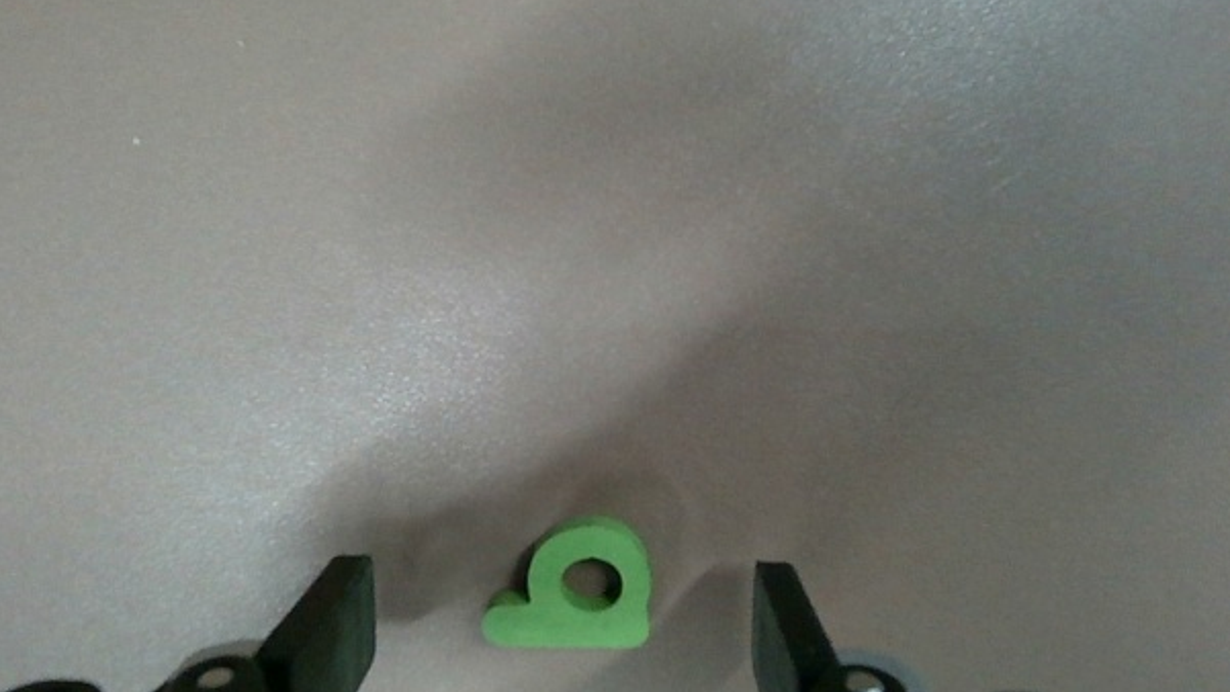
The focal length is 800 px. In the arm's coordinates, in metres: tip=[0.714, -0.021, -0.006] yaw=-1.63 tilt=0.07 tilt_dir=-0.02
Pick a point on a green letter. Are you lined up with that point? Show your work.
Green letter: pixel (572, 586)
Spot straight below the gripper: (562, 611)
Gap right in the image ≈ 0.003 m
Gap up in the image ≈ 0.007 m
Image right, in the arm's axes = (cos(yaw), sin(yaw)) = (cos(-1.63), sin(-1.63)) = (-0.059, -0.998)
Image up, in the arm's axes = (-sin(yaw), cos(yaw)) = (0.998, -0.059)
Move = gap right · image right + gap up · image up = 0.003 · (-0.059, -0.998) + 0.007 · (0.998, -0.059) = (0.007, -0.003) m
Target = tip + move = (0.714, -0.021) + (0.007, -0.003) = (0.721, -0.024) m
Length of the move = √(0.007² + (-0.003)²) = 0.008 m
Lined up (within 0.02 m)? 0.008 < 0.02, so yes
